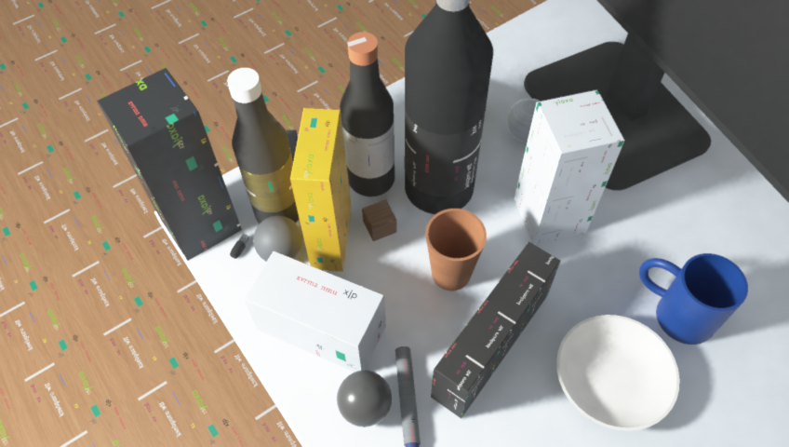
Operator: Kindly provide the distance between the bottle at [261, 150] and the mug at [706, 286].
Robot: ~50.8 cm
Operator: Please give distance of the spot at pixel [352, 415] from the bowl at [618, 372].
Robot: ~29.0 cm
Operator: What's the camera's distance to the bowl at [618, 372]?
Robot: ~77.0 cm
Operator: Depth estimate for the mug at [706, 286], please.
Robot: ~79.6 cm
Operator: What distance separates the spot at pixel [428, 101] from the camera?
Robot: ~71.7 cm
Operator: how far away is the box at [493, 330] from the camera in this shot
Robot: ~71.1 cm
